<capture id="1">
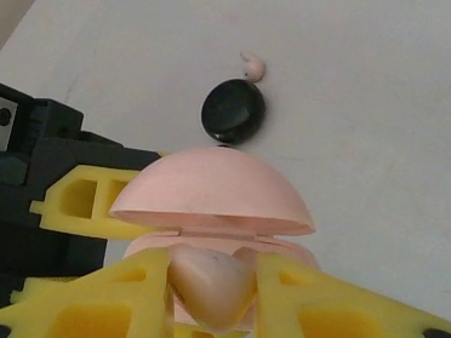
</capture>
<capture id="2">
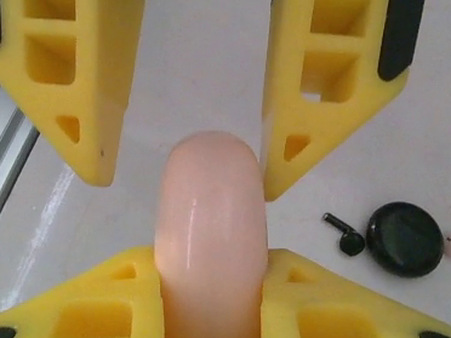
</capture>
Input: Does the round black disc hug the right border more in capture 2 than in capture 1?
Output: yes
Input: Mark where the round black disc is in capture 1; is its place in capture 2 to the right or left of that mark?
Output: right
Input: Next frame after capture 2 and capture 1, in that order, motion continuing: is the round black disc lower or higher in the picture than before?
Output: higher
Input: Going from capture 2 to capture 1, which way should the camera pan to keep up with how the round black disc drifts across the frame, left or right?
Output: left
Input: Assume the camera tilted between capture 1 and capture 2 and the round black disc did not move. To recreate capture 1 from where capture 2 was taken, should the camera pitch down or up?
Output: down
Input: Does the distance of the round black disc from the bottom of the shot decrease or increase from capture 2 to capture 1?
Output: increase
